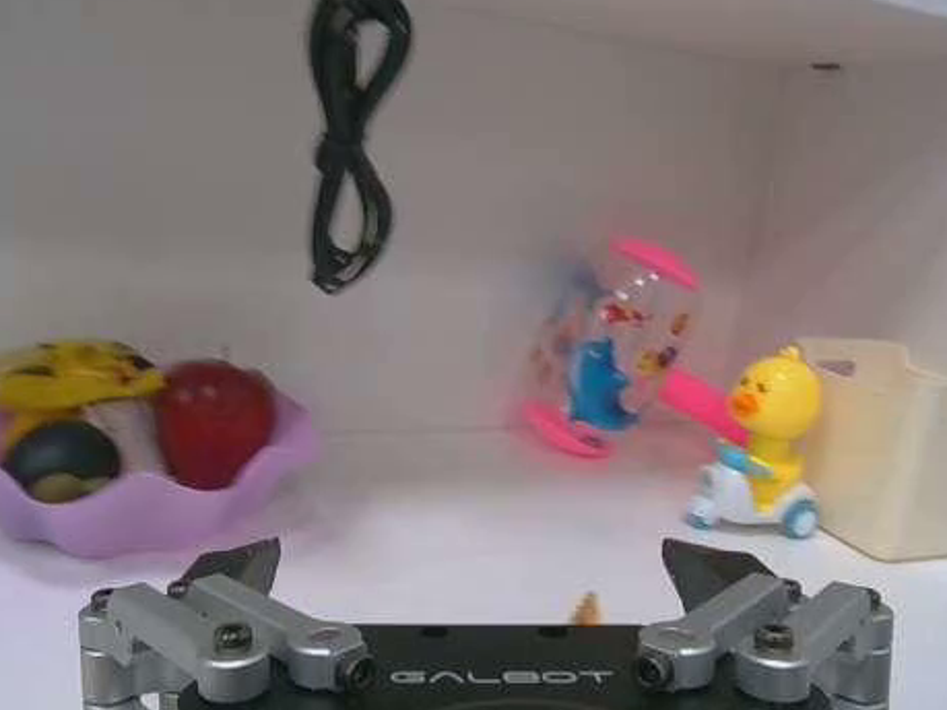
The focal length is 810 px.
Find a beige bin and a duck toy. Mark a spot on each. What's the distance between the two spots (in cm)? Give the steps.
Beige bin: at (908, 444), depth ≈ 50.1 cm
Duck toy: at (754, 486), depth ≈ 53.2 cm
Gap in the image plane ≈ 9.0 cm
Depth gap = 53.2 - 50.1 = 3.1 cm
Total distance = √(gap in the image plane² + depth gap²) = √(9.0² + 3.1²) = 9.5 cm
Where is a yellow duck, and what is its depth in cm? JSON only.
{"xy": [776, 395], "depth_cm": 52.2}
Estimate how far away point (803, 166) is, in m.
0.695
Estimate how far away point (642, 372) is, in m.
0.619
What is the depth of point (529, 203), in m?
0.660
